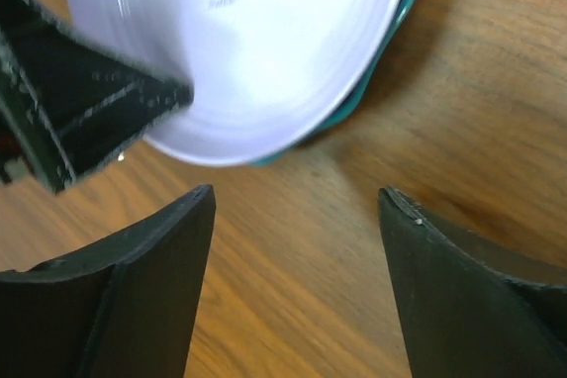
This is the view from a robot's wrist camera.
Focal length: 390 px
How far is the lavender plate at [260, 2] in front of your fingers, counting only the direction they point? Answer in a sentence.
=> Ignoring sideways offset, the lavender plate at [260, 2] is ahead of the fingertips along the gripper's pointing direction by 8.9 centimetres.
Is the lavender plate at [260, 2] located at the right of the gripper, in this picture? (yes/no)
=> no
